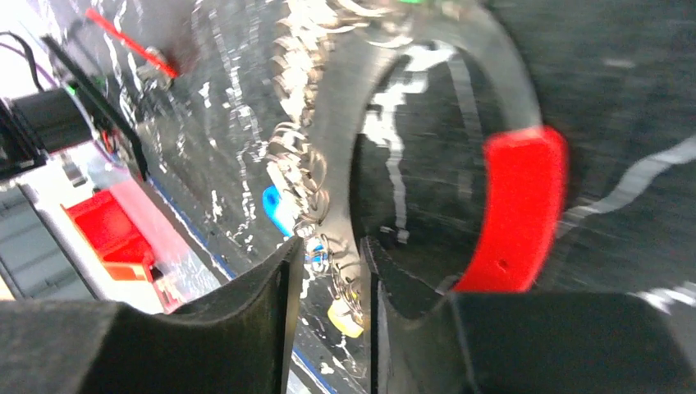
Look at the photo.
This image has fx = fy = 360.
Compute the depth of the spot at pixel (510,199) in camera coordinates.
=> 3.6 inches
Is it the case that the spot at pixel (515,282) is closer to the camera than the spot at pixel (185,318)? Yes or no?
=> No
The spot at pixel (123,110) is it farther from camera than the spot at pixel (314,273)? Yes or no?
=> Yes
